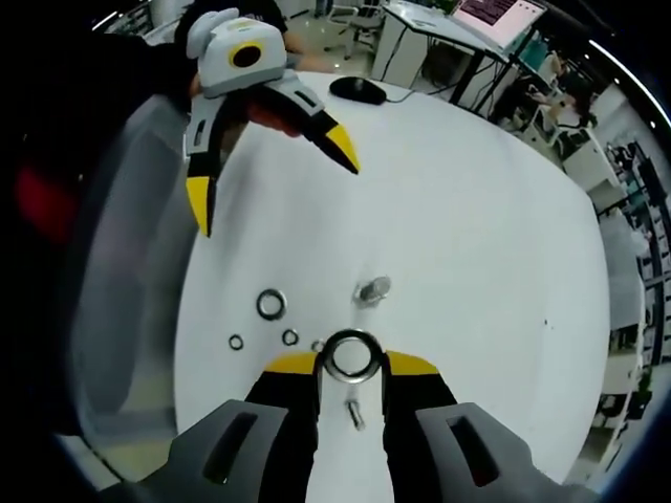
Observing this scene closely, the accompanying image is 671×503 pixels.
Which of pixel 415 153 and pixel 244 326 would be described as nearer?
pixel 244 326

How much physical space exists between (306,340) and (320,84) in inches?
18.35

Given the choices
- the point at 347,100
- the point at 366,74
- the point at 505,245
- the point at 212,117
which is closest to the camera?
the point at 212,117

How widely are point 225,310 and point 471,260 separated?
0.328 metres

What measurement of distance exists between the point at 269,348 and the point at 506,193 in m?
0.467

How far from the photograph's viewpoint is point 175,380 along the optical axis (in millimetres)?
193

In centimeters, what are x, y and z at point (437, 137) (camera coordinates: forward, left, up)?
(34.3, -17.4, 22.0)

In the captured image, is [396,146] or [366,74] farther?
[366,74]

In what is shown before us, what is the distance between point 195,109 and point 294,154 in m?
0.181

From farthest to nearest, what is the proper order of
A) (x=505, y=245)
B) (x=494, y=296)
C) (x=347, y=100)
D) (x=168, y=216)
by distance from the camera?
(x=347, y=100) → (x=505, y=245) → (x=494, y=296) → (x=168, y=216)

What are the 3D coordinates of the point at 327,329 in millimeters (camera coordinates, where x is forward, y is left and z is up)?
(237, 17, -81)

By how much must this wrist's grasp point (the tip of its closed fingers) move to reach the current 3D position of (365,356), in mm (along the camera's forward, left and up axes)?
(107, -21, -51)

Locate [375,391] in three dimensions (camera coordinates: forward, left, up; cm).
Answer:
(22.2, -3.8, -15.6)

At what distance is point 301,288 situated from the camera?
0.246 metres

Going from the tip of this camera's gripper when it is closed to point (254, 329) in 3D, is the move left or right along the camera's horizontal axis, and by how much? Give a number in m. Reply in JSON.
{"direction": "left", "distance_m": 0.104}

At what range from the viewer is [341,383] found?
0.221 meters

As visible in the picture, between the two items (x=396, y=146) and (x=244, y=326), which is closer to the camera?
(x=244, y=326)

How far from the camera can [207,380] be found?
7.92 inches

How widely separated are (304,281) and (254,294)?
0.061 meters

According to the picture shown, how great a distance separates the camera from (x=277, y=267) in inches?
9.82

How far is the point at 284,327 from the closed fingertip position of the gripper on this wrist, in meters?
0.128

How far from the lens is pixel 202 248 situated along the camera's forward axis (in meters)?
0.245

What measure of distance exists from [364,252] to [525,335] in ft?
1.017

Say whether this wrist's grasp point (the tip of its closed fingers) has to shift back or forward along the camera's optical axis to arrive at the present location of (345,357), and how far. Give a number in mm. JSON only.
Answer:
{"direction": "forward", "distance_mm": 105}

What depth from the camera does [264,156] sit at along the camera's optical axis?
0.291 metres

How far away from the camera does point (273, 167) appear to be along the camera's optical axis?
0.287 metres

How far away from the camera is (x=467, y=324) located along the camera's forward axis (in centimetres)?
25.5
